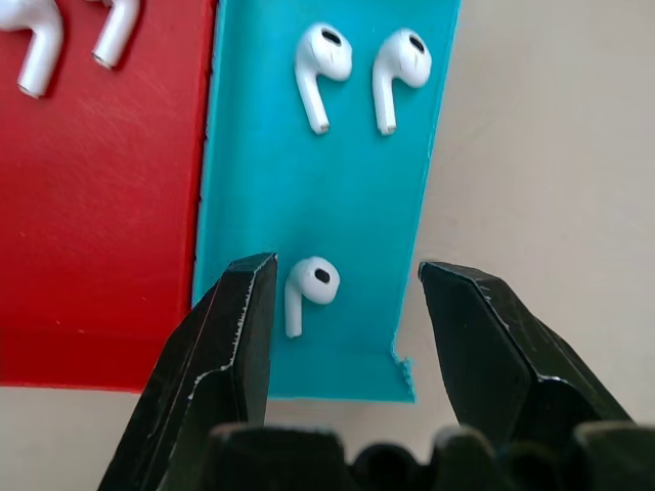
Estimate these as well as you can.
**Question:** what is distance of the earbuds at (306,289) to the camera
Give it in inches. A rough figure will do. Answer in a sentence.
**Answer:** From the viewpoint of this photo, the earbuds at (306,289) is 6 inches away.

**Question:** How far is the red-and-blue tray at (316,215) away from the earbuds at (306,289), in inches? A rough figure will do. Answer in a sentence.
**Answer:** The 3D distance between the red-and-blue tray at (316,215) and the earbuds at (306,289) comes to 1 inch.

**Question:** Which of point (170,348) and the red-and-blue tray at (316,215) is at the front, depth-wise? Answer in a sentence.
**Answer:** Between the red-and-blue tray at (316,215) and point (170,348), the nearer to the camera turns out to be point (170,348).

